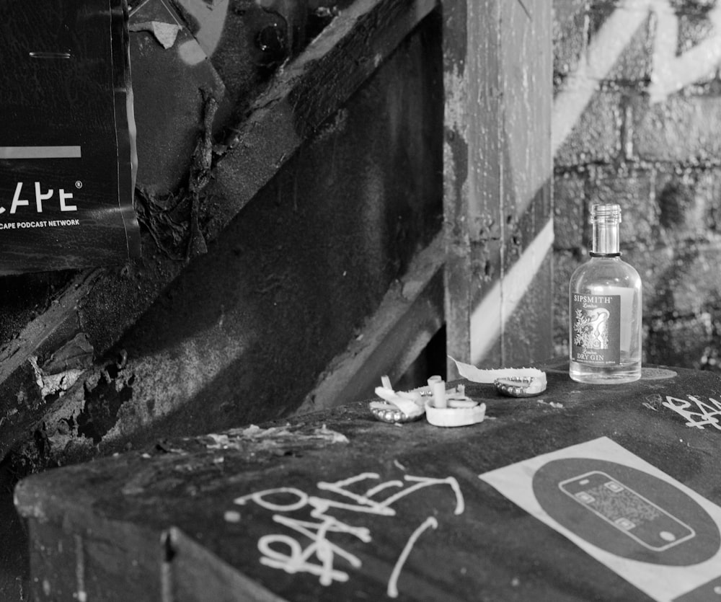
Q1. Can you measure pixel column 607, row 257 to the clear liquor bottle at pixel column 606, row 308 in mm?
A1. around 36 mm

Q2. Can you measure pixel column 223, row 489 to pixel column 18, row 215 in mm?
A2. around 235 mm

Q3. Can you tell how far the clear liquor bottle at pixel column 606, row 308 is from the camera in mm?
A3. around 759 mm

